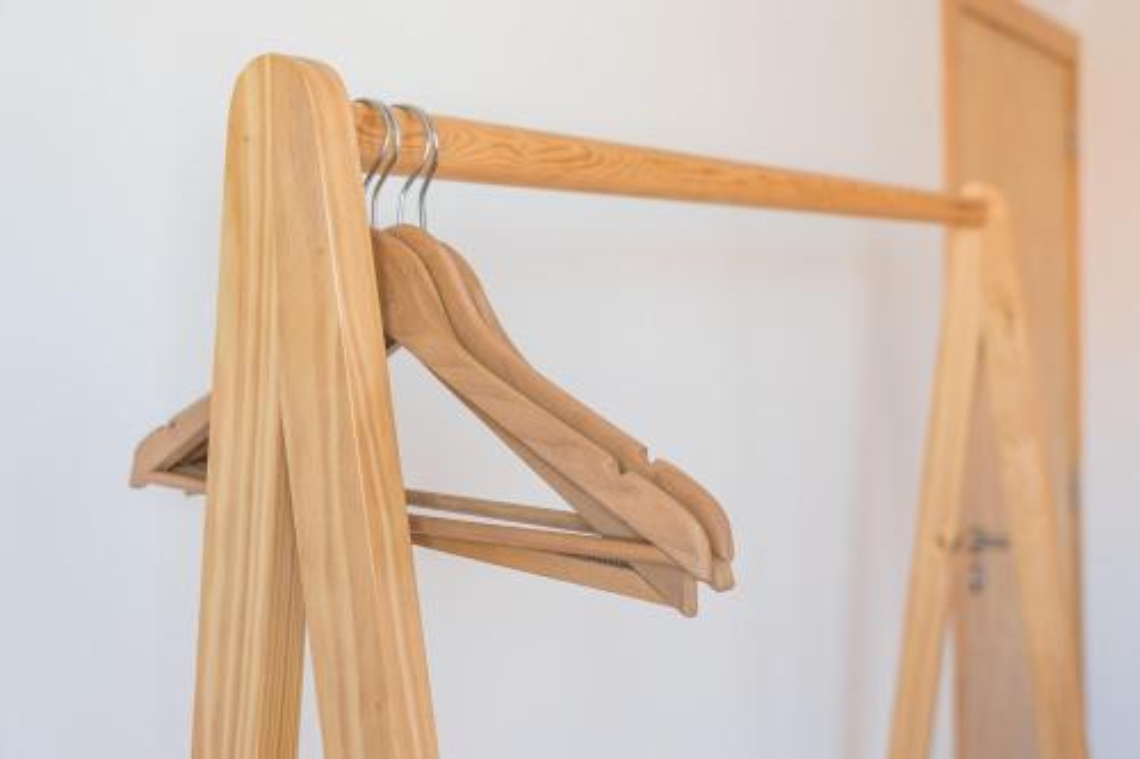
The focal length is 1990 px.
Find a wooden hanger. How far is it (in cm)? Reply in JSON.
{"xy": [520, 545], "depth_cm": 109.4}
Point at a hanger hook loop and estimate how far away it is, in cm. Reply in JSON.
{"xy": [381, 156], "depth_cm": 115.1}
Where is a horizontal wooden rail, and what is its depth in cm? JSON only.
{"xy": [646, 172], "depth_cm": 139.5}
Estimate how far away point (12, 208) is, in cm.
133.7
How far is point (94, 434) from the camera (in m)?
1.388
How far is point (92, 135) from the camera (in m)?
1.377
